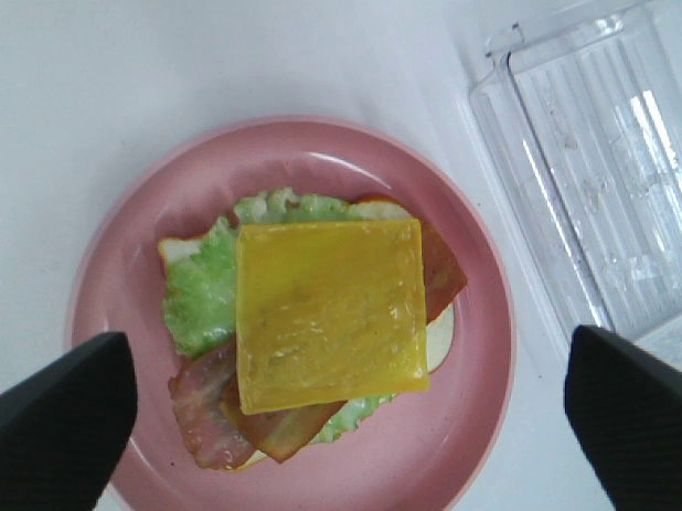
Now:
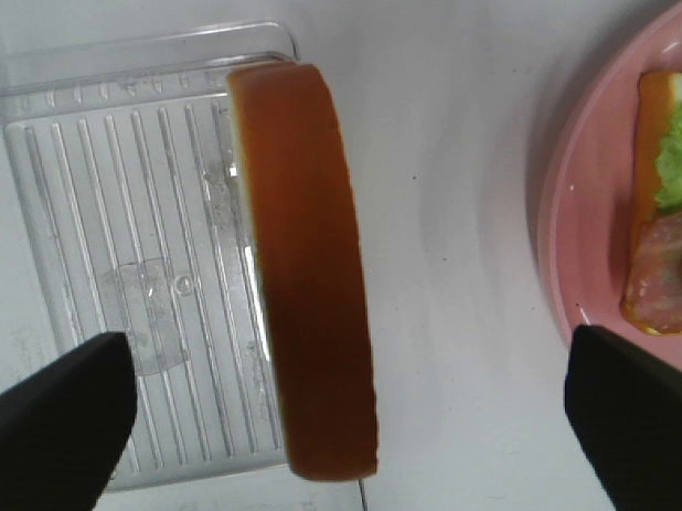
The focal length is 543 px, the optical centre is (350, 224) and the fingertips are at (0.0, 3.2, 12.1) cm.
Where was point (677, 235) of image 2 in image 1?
[207, 378]
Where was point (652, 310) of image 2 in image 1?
[215, 452]
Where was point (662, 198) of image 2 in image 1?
[184, 350]
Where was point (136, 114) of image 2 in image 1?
out of view
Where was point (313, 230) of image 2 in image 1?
out of view
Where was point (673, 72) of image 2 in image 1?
[162, 239]
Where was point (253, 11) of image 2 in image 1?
out of view
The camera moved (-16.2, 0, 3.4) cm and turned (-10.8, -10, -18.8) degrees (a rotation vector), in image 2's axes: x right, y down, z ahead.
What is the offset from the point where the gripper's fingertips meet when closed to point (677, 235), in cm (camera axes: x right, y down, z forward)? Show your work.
Match in image 1: (207, 378)
Lens distortion: small
Corrected for the turn = (207, 378) rotated by (10.8, 10, 18.8) degrees = (283, 234)
Shift in x = 283 − 677 = -394 px
Pixels from centre = 283 − 350 = -67 px
Depth = (focal length × move right − pixels from centre × move ahead) ÷ shift = (543 × (-16.2) − (-67) × 3.4) ÷ (-394) = (-8796.6 − (-227.8)) ÷ (-394) = -8568.8 ÷ (-394) = 21.7 cm
Right of the camera ≈ 12.8 cm
Down from the camera ≈ 0.5 cm
Offset = (right, down, depth) − fingertips = (12.8, 0.5, 21.7) − (0.0, 3.2, 12.1) = (12.8, -2.7, 9.6) cm
Would the fingertips close on that exact spot? no
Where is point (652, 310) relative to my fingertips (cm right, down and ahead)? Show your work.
Match in image 1: (215, 452)
Lens distortion: small
Corrected for the turn = (215, 452) rotated by (10.8, 10, 18.8) degrees = (271, 300)
Shift in x = 271 − 652 = -381 px
Pixels from centre = 271 − 350 = -79 px
Depth = (focal length × move right − pixels from centre × move ahead) ÷ shift = (543 × (-16.2) − (-79) × 3.4) ÷ (-381) = (-8796.6 − (-268.6)) ÷ (-381) = -8528 ÷ (-381) = 22.4 cm
Right of the camera ≈ 12.3 cm
Down from the camera ≈ 3.5 cm
Offset = (right, down, depth) − fingertips = (12.3, 3.5, 22.4) − (0.0, 3.2, 12.1) = (12.3, 0.3, 10.3) cm
Would the fingertips close on that exact spot? no
